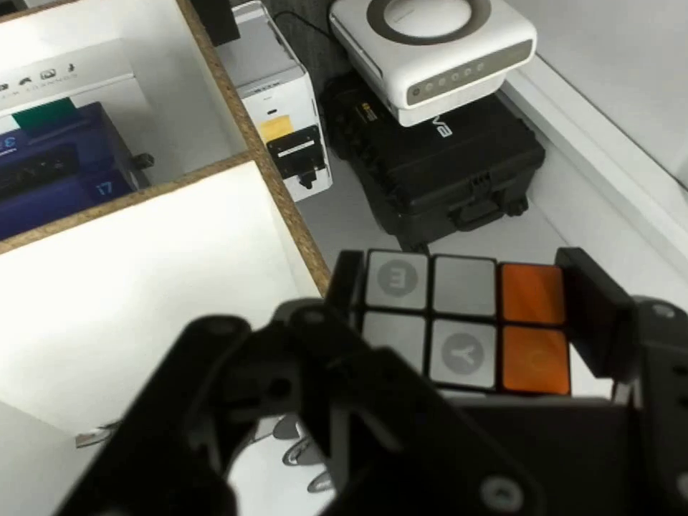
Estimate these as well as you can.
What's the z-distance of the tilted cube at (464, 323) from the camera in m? In this image, the depth of the tilted cube at (464, 323) is roughly 0.149 m.
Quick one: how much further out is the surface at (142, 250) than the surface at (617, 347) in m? Relative to the camera, the surface at (142, 250) is deeper than the surface at (617, 347) by 0.265 m.
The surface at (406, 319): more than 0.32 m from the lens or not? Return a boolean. false
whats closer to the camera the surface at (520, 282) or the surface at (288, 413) For the surface at (520, 282) versus the surface at (288, 413), closer to the camera is the surface at (288, 413).
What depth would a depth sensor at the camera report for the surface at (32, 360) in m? The camera is separated from the surface at (32, 360) by 0.449 m.
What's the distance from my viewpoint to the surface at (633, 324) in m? The z-distance from the camera to the surface at (633, 324) is 0.120 m.
